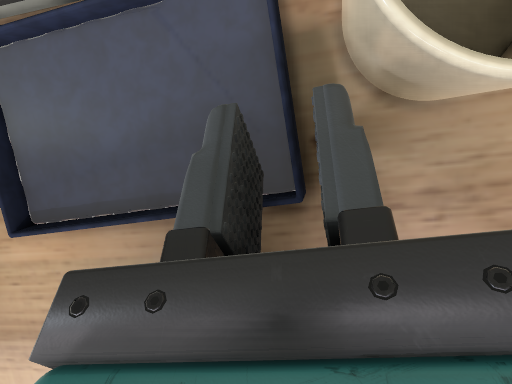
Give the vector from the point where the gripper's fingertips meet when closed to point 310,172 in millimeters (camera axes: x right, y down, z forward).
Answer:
(17, 11, 49)

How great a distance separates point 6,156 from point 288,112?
0.167m

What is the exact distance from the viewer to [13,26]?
0.579ft

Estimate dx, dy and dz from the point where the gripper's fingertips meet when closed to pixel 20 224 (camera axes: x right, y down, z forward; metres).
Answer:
(-0.149, 0.040, 0.077)

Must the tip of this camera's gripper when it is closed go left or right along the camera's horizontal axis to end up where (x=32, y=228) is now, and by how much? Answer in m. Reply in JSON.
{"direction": "left", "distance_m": 0.140}

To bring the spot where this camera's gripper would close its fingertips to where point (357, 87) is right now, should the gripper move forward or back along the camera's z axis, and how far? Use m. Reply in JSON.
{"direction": "forward", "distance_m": 0.037}

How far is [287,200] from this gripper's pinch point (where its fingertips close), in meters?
0.042

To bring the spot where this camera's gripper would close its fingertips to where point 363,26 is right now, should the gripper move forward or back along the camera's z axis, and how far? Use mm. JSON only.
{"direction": "back", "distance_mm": 30}

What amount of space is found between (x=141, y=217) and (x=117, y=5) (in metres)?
0.105

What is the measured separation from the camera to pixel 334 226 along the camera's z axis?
0.267 feet

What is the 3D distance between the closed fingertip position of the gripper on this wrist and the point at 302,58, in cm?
6.1

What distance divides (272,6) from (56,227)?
15.9 centimetres

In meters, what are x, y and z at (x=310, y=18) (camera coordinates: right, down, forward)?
(0.026, -0.082, 0.165)

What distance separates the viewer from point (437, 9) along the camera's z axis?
0.486 ft

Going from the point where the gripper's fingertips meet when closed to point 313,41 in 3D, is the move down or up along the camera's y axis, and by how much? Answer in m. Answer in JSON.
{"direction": "up", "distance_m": 0.051}

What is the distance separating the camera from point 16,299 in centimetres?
23.4

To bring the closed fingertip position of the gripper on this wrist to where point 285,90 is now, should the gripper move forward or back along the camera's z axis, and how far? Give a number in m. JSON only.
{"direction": "forward", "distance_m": 0.025}

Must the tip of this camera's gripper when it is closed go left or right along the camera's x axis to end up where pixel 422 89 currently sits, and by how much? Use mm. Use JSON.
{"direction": "right", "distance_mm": 45}

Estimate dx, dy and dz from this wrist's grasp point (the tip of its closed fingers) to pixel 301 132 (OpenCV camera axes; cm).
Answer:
(1.2, -0.9, 4.7)

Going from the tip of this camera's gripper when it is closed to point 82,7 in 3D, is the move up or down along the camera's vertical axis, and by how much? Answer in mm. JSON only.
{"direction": "up", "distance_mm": 67}
